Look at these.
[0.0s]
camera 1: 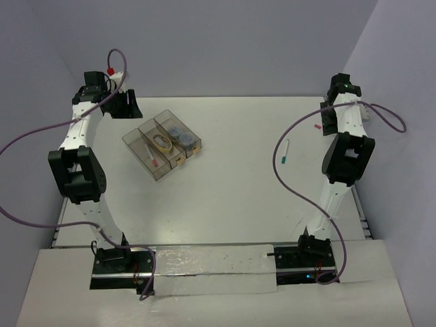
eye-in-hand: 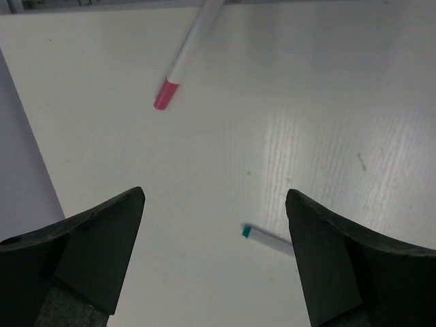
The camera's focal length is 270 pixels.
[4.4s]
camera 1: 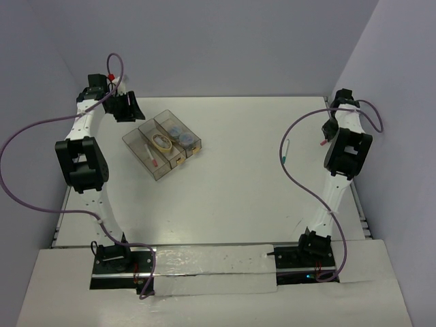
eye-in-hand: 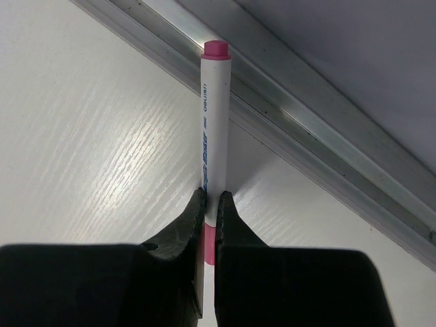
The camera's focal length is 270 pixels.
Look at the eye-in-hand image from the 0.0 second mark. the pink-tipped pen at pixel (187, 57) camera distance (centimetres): 21.9
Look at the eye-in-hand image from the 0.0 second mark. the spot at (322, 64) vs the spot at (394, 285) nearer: spot at (394, 285)
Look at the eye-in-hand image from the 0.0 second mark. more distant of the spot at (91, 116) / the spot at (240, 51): spot at (91, 116)
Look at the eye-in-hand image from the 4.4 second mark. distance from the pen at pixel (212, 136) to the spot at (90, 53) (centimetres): 6.2
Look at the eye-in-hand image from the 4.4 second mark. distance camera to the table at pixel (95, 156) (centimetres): 13.3
